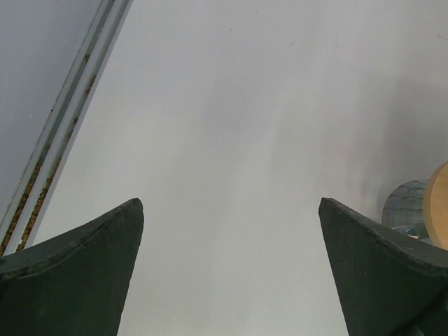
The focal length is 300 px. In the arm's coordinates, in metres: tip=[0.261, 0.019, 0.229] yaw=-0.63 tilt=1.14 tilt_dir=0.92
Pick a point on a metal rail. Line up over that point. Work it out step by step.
Metal rail: pixel (60, 151)
Going straight down, the gripper lands at: (226, 230)
Gap right in the picture ≈ -0.222 m
Gap up in the picture ≈ 0.106 m
Picture right, in the arm's axes = (cos(yaw), sin(yaw)) = (cos(-0.63), sin(-0.63)) = (0.808, -0.589)
Picture up, in the arm's axes = (-sin(yaw), cos(yaw)) = (0.589, 0.808)
Move = gap right × picture right + gap up × picture up = -0.222 × (0.808, -0.589) + 0.106 × (0.589, 0.808) = (-0.117, 0.216) m
New position = tip + move = (0.261, 0.019) + (-0.117, 0.216) = (0.144, 0.235) m
Distance to move = √((-0.117)² + 0.216²) = 0.246 m
Lined up already (within 0.02 m)? 0.246 ≥ 0.02, so no
